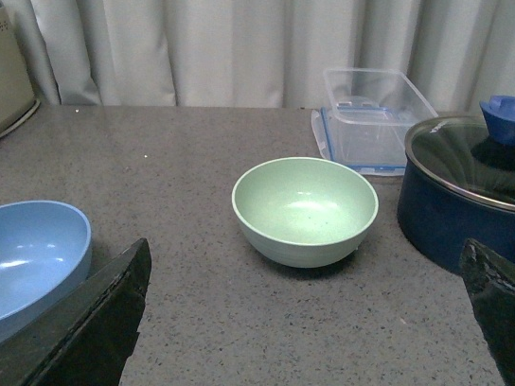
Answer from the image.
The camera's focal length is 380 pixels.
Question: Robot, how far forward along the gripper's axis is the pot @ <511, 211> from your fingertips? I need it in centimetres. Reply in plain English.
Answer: The gripper's remaining advance to be level with the pot @ <511, 211> is 15.9cm.

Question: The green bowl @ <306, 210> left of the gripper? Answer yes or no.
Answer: no

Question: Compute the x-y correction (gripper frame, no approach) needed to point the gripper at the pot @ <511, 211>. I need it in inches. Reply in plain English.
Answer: To center the pot @ <511, 211> on the tool axis, the gripper moves 7.2in right and 4.3in down.

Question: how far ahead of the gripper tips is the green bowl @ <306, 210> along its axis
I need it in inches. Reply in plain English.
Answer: Counting only the direction the gripper points, the green bowl @ <306, 210> is ahead of the jaw tips by 10.2in.

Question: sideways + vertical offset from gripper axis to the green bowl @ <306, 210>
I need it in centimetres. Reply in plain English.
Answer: Aligning the claw with the green bowl @ <306, 210> in gripper coordinates takes 3.4cm right and 18.4cm down.

